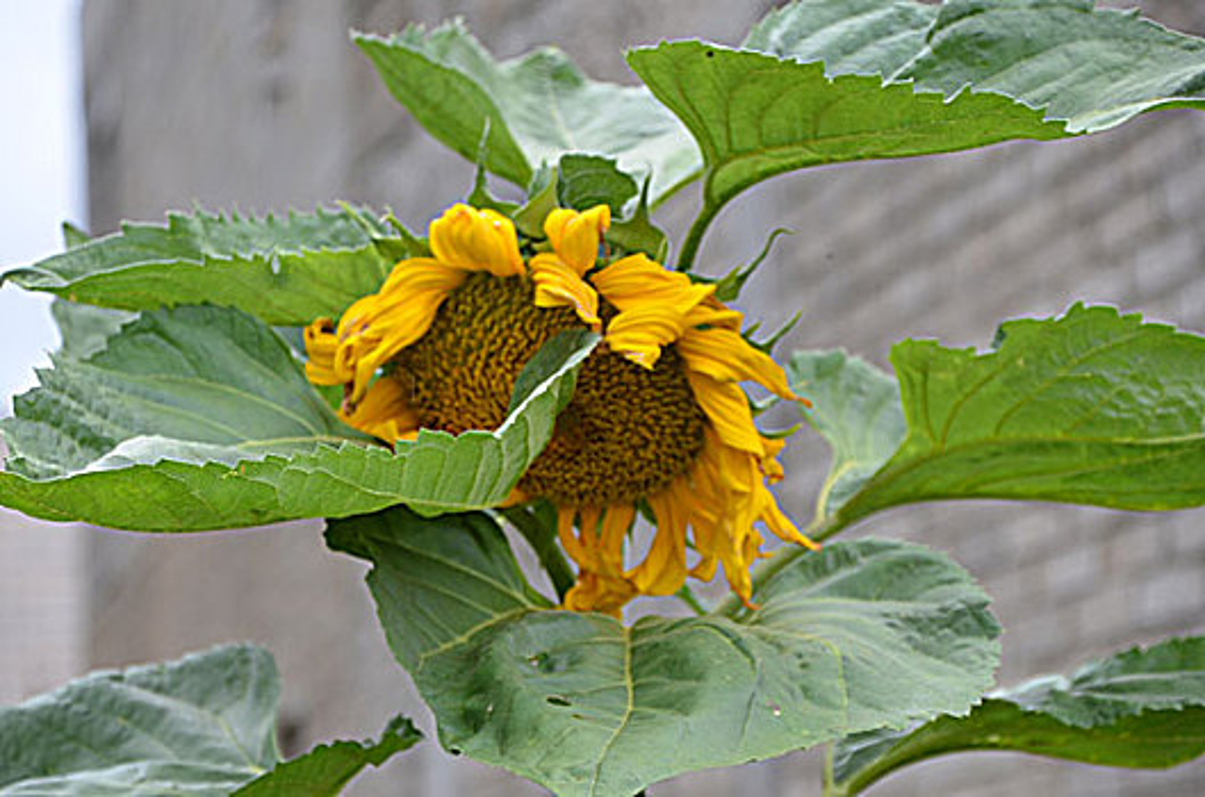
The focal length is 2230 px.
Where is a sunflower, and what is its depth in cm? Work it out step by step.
Location: (616, 406)
Edges: (388, 278), (807, 543)
Span in the image = sqrt((807 - 388)**2 + (543 - 278)**2) = 496 px
Actual span ~ 21.0 cm
Distance = focal length * actual span / span in the image = 2230 * 21.0 / 496 = 94.4 cm
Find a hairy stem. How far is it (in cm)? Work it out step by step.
Location: (698, 235)
Edges: (682, 272), (705, 183)
Span in the image = sqrt((705 - 682)**2 + (272 - 183)**2) = 92 px
Actual span ~ 4.0 cm
Distance = focal length * actual span / span in the image = 2230 * 4.0 / 92 = 97.0 cm
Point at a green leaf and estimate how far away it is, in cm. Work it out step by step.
Location: (812, 114)
Edges: (657, 96), (1062, 133)
Span in the image = sqrt((1062 - 657)**2 + (133 - 96)**2) = 407 px
Actual span ~ 16.6 cm
Distance = focal length * actual span / span in the image = 2230 * 16.6 / 407 = 91.0 cm
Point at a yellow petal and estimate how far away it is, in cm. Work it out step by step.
Location: (390, 319)
Edges: (340, 379), (440, 263)
Span in the image = sqrt((440 - 340)**2 + (379 - 263)**2) = 153 px
Actual span ~ 6.5 cm
Distance = focal length * actual span / span in the image = 2230 * 6.5 / 153 = 94.7 cm
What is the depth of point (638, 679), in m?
0.89
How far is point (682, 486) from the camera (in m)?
0.98
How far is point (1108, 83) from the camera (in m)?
0.91
